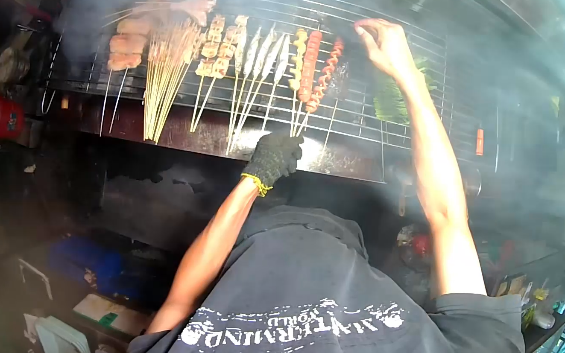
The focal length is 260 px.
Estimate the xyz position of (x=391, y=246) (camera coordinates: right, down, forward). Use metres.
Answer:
(0.736, 0.483, 1.634)

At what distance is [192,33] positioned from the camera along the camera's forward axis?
0.508m

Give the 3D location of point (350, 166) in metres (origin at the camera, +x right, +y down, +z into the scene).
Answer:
(0.200, -0.028, 0.757)

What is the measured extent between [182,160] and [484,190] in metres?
1.418

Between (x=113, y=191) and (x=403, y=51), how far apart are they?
1536 millimetres

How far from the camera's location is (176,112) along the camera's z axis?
696 mm

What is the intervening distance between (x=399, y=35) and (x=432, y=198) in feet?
0.920

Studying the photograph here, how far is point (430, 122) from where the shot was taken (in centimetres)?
38.1

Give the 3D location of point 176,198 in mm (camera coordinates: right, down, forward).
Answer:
(-575, 130, 1355)

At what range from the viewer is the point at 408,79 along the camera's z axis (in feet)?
1.259

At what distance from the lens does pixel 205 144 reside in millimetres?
700

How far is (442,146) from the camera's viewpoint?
37.0cm

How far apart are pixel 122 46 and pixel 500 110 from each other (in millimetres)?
1072

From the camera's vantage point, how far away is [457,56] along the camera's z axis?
0.574 metres

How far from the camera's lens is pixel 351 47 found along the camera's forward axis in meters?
0.550

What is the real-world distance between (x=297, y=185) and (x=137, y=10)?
47.56 inches

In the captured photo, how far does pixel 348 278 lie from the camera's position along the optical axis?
357 millimetres

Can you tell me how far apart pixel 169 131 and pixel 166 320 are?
21.19 inches
